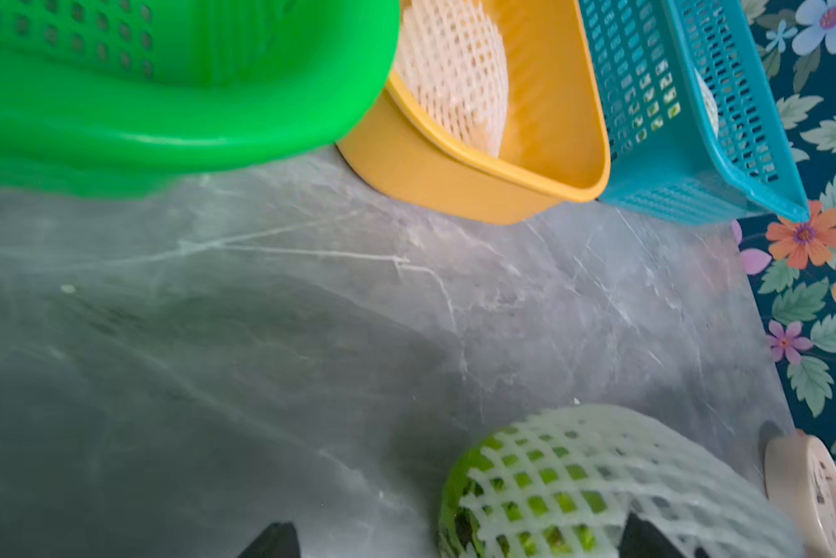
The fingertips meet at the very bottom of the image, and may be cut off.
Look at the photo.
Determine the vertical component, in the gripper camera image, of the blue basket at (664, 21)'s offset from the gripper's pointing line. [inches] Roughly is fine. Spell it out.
Five inches up.
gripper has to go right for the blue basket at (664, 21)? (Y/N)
Y.
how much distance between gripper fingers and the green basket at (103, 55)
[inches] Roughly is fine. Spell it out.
Eight inches.
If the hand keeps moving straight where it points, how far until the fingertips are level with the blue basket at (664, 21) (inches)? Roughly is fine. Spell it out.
Eleven inches.
